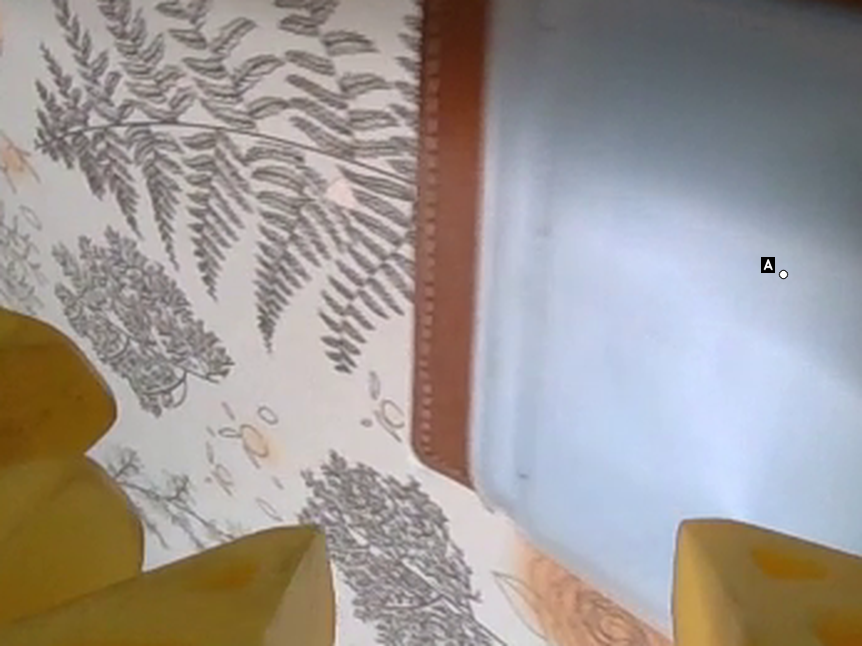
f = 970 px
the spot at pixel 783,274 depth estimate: 11.1 centimetres
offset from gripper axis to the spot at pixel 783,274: right by 3.2 centimetres and up by 1.7 centimetres
